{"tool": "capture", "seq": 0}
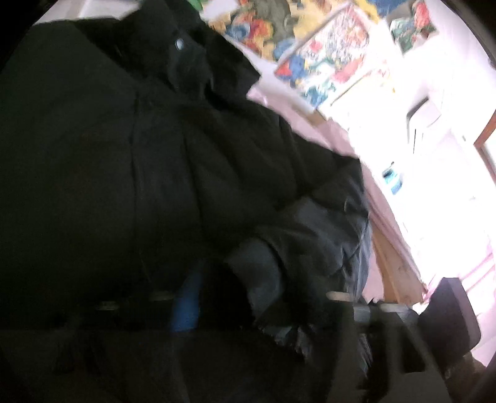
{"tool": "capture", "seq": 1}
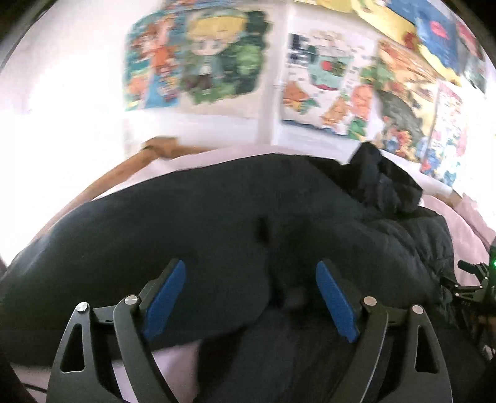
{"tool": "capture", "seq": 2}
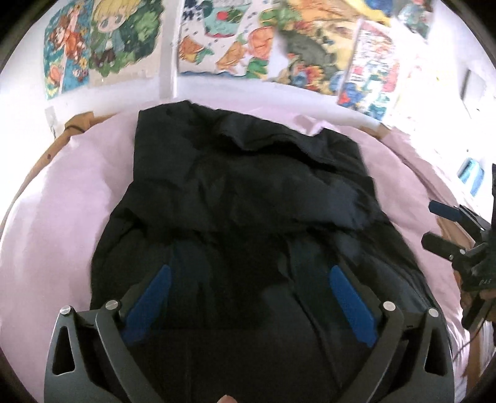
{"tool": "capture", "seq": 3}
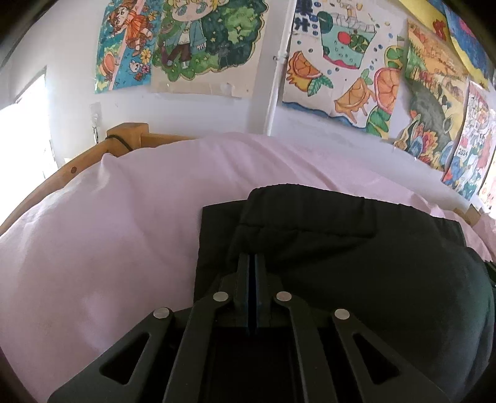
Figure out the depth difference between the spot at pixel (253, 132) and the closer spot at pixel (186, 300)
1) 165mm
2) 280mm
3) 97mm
2
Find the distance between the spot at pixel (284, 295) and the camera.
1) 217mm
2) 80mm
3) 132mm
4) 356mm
2
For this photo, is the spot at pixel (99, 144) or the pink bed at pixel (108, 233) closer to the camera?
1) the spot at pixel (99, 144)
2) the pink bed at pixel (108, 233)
2
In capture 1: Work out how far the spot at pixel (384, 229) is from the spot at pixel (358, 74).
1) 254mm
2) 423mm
2
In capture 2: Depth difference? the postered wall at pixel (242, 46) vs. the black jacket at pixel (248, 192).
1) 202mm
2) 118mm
2
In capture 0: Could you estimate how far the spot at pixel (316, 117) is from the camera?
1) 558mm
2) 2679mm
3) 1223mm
1
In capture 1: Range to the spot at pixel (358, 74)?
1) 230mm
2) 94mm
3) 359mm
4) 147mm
3
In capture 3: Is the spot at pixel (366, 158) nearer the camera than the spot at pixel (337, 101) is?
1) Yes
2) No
2
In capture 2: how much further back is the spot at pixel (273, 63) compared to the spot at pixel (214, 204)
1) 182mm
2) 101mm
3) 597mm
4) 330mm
1
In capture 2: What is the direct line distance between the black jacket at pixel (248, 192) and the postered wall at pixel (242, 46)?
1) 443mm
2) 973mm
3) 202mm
1
